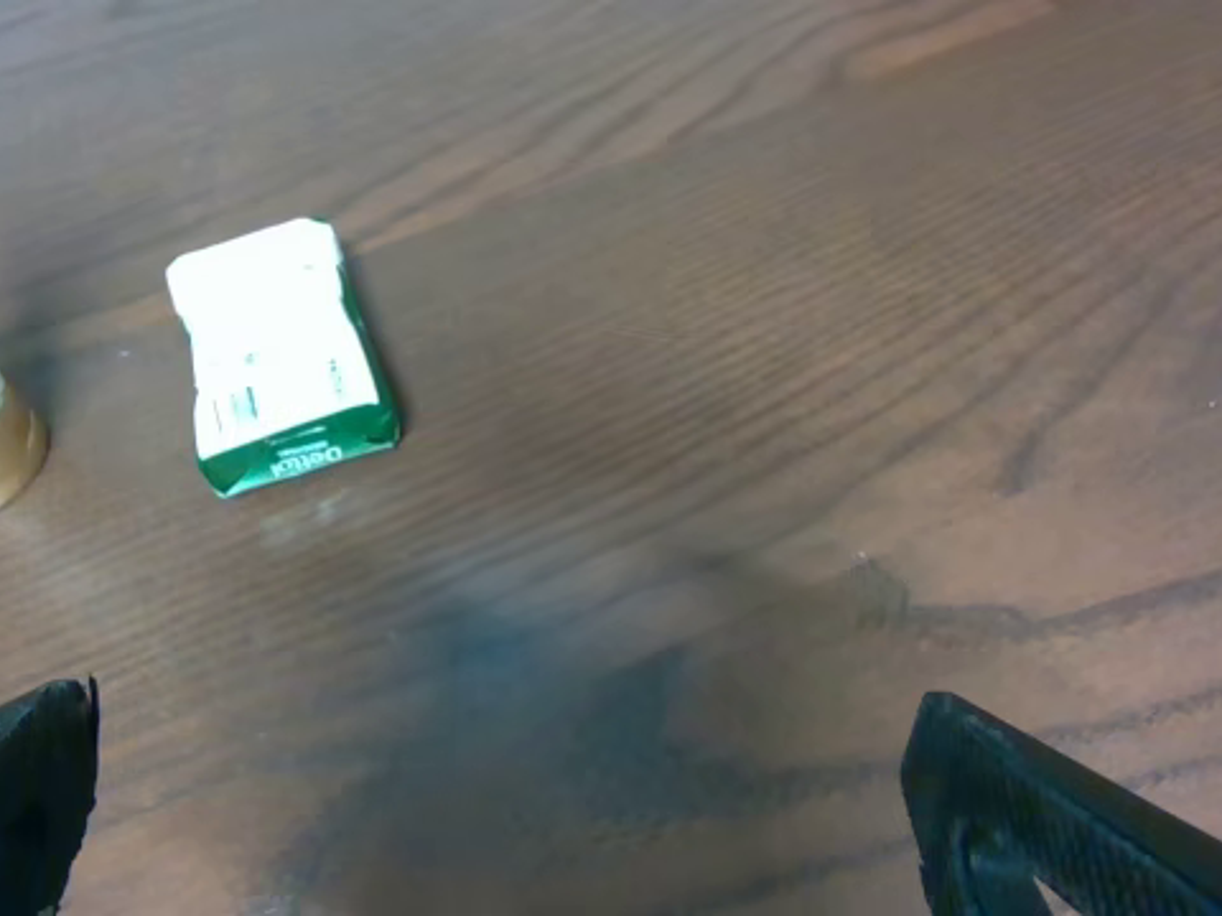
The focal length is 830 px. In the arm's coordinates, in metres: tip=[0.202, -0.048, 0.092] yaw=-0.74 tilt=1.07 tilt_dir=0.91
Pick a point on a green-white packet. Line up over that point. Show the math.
Green-white packet: pixel (291, 408)
Spot straight below the gripper: (567, 899)
Gap right in the picture ≈ -0.070 m
Gap up in the picture ≈ 0.120 m
Picture right, in the arm's axes = (cos(yaw), sin(yaw)) = (cos(-0.74), sin(-0.74)) = (0.738, -0.674)
Picture up, in the arm's axes = (-sin(yaw), cos(yaw)) = (0.674, 0.738)
Move = gap right × picture right + gap up × picture up = -0.070 × (0.738, -0.674) + 0.120 × (0.674, 0.738) = (0.029, 0.136) m
New position = tip + move = (0.202, -0.048) + (0.029, 0.136) = (0.231, 0.088) m
Distance to move = √(0.029² + 0.136²) = 0.139 m
Lined up already (within 0.02 m)? 0.139 ≥ 0.02, so no
